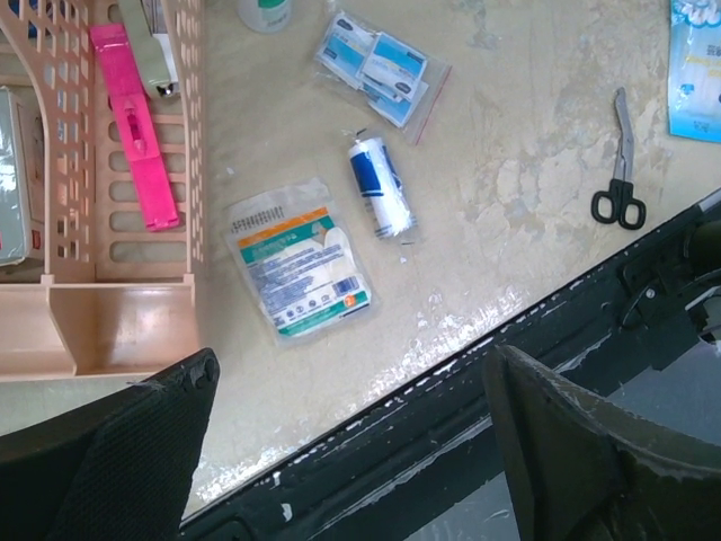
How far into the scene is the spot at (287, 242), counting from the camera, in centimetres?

~40.8cm

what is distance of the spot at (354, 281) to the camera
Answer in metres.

~0.411m

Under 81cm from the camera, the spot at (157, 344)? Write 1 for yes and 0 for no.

1

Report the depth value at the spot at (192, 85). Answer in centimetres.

~33.6cm

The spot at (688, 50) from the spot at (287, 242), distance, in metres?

~0.470m

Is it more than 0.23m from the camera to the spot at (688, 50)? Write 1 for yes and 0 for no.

1

